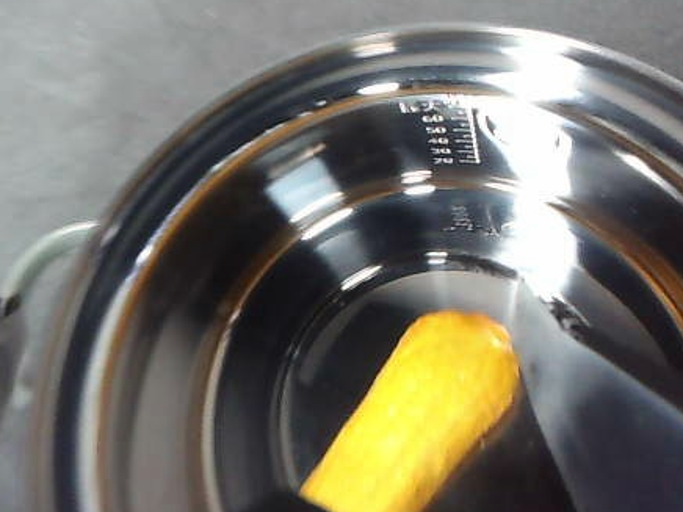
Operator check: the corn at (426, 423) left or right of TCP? right
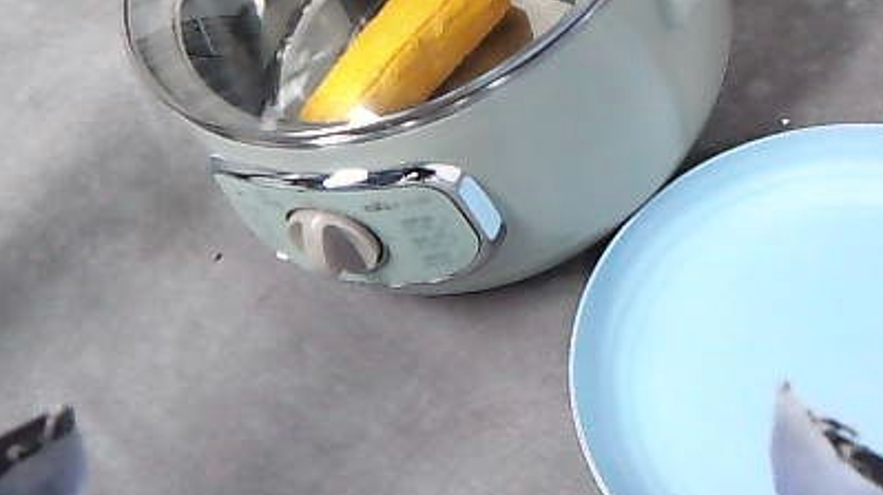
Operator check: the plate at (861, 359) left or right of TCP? right
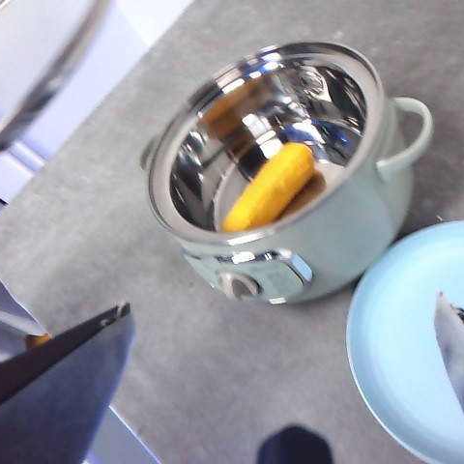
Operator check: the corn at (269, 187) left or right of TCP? left
